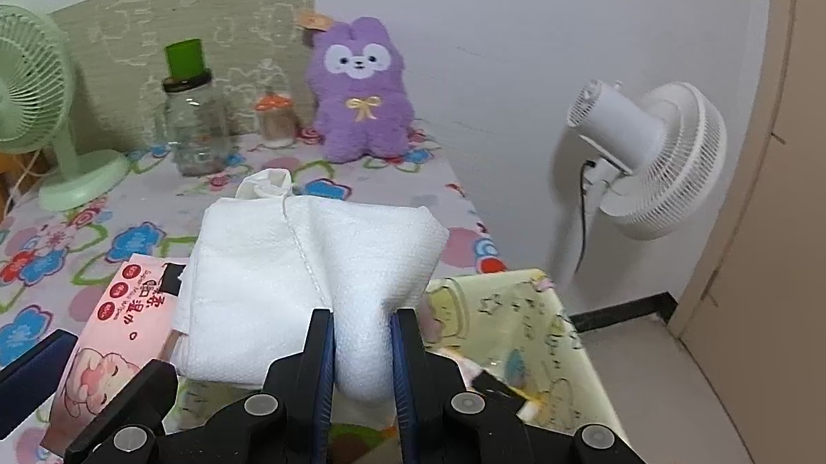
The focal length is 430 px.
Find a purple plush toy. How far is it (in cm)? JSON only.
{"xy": [355, 72], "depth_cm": 54.8}
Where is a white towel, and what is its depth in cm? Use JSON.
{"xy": [267, 261], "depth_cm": 13.1}
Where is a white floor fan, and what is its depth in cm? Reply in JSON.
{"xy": [664, 144], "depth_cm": 53.7}
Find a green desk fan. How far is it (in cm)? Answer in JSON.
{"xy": [11, 72], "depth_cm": 36.3}
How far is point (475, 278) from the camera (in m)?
0.23
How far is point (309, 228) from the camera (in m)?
0.13
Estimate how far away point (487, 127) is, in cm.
73.0
